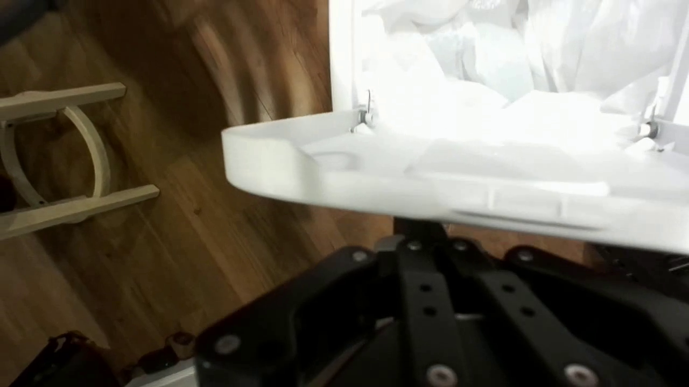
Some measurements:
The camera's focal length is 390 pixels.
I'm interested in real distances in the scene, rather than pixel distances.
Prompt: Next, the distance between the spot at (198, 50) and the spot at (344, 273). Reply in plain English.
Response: Going straight from the spot at (198, 50) to the spot at (344, 273) covers 43.2 inches.

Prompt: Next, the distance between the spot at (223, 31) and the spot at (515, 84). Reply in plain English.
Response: Going straight from the spot at (223, 31) to the spot at (515, 84) covers 30.1 inches.

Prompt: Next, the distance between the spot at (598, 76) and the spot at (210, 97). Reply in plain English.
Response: Going straight from the spot at (598, 76) to the spot at (210, 97) covers 36.4 inches.

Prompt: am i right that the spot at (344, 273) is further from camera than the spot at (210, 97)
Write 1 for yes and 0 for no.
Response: 0

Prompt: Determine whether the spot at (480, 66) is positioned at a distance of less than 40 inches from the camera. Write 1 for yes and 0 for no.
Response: 1

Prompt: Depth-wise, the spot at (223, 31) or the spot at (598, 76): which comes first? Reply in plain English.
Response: Of the spot at (223, 31) and the spot at (598, 76), the camera is closer to the spot at (598, 76).

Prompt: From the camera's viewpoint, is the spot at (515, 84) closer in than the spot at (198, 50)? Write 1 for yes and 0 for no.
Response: 1

